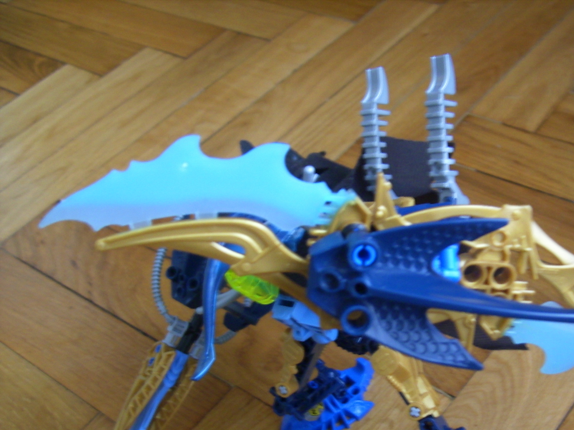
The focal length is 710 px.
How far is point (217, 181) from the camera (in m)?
0.170
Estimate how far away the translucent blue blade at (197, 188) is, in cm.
17.4
